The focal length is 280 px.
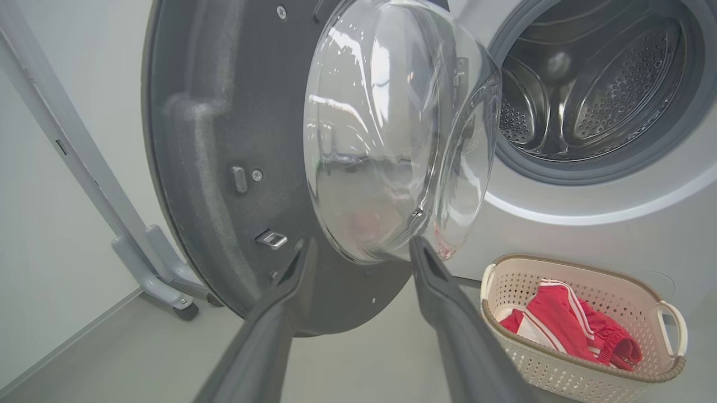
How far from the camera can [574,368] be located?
36.4 cm

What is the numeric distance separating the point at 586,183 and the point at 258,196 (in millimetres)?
539

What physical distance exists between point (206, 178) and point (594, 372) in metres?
0.510

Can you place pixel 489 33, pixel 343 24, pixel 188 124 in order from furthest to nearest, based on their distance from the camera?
pixel 489 33 > pixel 343 24 > pixel 188 124

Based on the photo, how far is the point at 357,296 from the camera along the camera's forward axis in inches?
11.55

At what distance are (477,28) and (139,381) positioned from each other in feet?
2.997

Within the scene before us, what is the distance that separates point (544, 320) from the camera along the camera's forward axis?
1.530 feet

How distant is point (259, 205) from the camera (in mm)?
175

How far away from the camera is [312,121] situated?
0.634ft

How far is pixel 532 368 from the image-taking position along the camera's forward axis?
0.411 metres

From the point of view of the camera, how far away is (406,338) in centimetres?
57.6

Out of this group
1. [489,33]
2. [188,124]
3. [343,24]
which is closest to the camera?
[188,124]

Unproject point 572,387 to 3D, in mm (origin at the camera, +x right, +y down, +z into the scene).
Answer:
(312, 275, 386)

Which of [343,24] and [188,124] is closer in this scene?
[188,124]

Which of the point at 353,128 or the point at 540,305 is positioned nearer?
the point at 353,128

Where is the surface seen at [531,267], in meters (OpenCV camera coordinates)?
(0.351, 0.140, 0.551)

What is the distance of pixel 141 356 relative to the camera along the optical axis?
603 mm

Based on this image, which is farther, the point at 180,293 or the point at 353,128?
the point at 180,293

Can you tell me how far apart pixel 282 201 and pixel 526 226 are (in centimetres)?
51.5

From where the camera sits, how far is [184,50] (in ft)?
0.421

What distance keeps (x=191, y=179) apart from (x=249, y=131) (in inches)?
1.62

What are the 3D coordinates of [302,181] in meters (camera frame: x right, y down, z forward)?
(-0.041, -0.012, 0.201)

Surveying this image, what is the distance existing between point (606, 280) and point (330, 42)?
61.8 centimetres
